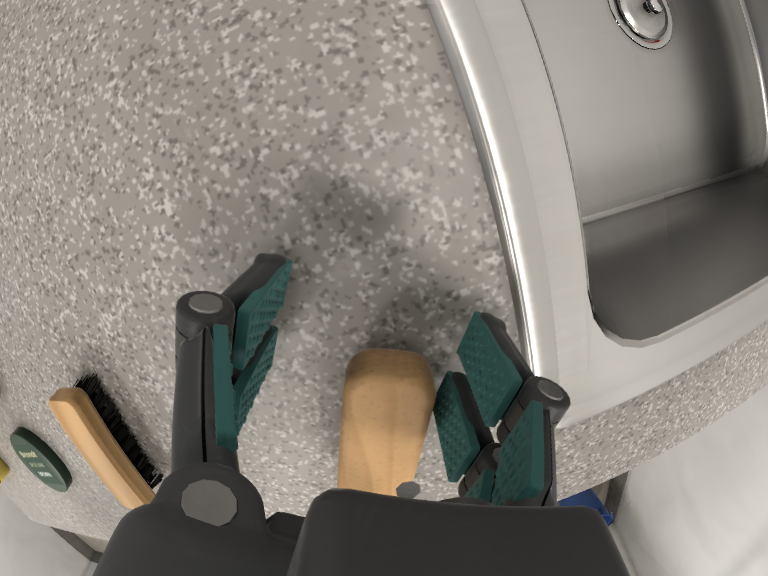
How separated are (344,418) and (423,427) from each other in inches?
1.25

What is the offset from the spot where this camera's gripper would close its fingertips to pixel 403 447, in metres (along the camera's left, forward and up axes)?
(-0.014, 0.008, -0.040)

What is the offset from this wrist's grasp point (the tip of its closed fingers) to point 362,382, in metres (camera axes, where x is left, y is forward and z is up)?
(0.002, -0.005, -0.008)

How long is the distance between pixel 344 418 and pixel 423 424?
0.103 feet

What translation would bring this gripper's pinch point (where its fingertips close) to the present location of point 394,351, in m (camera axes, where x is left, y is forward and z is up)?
(-0.010, 0.008, 0.001)

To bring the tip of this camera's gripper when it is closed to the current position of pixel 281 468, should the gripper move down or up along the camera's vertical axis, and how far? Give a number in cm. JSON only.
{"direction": "down", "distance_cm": 8.3}

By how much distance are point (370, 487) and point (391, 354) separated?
0.229 ft

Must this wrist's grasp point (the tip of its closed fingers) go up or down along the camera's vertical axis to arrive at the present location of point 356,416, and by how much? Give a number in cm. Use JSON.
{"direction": "down", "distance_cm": 2.3}

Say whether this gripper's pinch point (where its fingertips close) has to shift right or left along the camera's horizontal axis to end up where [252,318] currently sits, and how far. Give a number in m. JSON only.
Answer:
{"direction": "left", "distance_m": 0.029}

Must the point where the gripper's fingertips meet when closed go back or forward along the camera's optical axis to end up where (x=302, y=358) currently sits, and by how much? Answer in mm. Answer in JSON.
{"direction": "forward", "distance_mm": 30}

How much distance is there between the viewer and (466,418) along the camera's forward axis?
12.5 cm

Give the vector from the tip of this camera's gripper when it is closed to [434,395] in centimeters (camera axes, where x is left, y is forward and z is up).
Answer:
(-2.5, -0.1, -1.4)

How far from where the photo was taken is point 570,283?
0.486 feet

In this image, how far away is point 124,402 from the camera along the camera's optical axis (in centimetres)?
17.8

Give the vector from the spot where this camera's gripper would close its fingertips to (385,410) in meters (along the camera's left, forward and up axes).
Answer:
(-0.007, 0.000, -0.020)

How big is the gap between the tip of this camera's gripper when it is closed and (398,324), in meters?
0.029

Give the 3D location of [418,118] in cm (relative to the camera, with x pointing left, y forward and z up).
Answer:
(-1.3, 12.4, 6.3)

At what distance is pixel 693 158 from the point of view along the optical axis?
280 mm

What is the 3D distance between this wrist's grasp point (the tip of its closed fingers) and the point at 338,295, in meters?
0.032

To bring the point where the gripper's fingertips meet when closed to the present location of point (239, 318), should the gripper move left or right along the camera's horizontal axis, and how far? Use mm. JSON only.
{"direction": "left", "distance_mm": 32}
